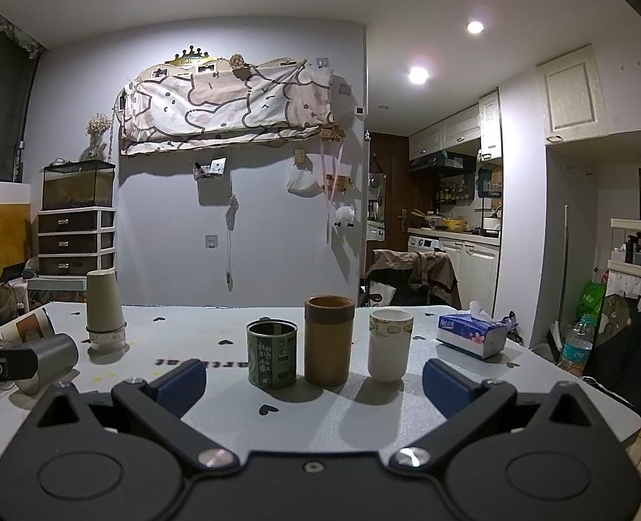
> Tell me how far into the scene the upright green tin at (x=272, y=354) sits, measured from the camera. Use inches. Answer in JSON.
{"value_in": 17.0}
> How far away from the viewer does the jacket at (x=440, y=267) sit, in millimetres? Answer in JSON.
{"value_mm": 1490}
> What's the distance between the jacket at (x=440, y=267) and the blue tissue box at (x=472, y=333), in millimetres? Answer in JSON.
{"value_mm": 989}
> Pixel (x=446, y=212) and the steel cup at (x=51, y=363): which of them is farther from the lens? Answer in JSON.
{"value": "pixel (x=446, y=212)"}
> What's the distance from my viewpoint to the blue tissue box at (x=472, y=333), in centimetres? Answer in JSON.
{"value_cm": 54.7}
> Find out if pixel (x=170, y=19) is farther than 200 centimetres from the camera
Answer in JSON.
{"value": false}
